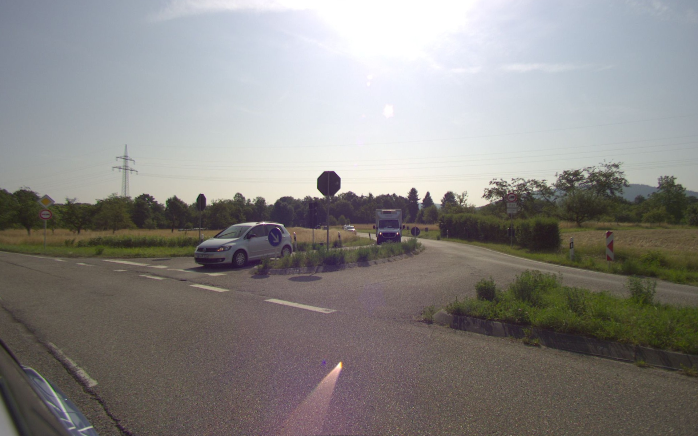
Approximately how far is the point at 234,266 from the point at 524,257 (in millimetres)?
14065

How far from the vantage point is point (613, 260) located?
48.7 feet

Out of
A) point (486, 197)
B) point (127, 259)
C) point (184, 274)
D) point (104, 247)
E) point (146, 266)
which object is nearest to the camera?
point (184, 274)

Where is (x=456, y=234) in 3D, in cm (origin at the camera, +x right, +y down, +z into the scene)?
(1182, 177, 3814)

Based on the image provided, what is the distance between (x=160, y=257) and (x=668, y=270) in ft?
65.5

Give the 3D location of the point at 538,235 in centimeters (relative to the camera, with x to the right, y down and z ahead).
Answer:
(1056, 99, 1969)

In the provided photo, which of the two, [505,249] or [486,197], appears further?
[486,197]

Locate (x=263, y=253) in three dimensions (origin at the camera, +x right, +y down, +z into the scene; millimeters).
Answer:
(-3003, 1348, 13649)

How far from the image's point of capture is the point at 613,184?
2435 inches

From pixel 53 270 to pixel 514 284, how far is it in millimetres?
14857

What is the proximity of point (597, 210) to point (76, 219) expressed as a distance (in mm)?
83383

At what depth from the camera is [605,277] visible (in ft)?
34.9

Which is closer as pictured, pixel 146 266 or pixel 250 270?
pixel 250 270

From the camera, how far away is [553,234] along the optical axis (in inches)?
770

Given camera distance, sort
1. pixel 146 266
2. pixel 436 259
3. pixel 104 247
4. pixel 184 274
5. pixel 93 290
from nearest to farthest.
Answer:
pixel 93 290
pixel 184 274
pixel 146 266
pixel 436 259
pixel 104 247

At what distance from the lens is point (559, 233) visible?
63.8 feet

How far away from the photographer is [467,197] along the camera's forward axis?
6307 centimetres

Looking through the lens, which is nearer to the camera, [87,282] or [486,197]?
[87,282]

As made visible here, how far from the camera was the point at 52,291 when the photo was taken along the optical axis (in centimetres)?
833

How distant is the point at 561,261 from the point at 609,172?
59.9 meters

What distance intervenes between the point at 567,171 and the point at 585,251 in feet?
196

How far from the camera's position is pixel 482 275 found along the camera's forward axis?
34.3 feet

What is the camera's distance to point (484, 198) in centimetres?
5727
